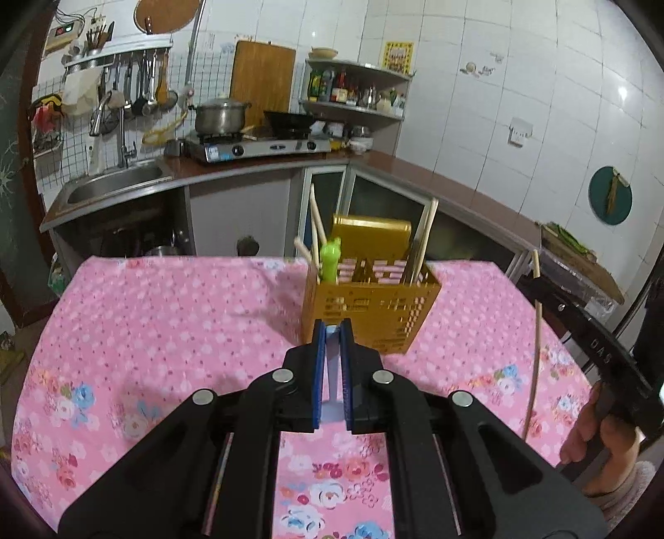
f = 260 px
Query: How far is the surface at (440, 242) located from the pot @ (219, 116)? Answer in a sentence.
Result: The 3D distance between the surface at (440, 242) and the pot @ (219, 116) comes to 121.1 cm.
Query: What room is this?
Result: A kitchen
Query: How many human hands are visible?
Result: One
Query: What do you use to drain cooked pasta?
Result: A colander
Query: need distance the gas stove @ (257, 147) to the pink floral tablecloth @ (165, 314)
Answer in a sentence.
Result: The gas stove @ (257, 147) and the pink floral tablecloth @ (165, 314) are 92.7 cm apart.
Query: What is the depth value of the gas stove @ (257, 147)? Answer in a sentence.
Result: From where the picture was taken, the gas stove @ (257, 147) is about 103.0 cm away.
Query: Camera distance of the surface at (396, 230)? Answer in a sentence.
Result: The camera is separated from the surface at (396, 230) by 32.5 cm.
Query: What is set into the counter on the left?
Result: A metal sink
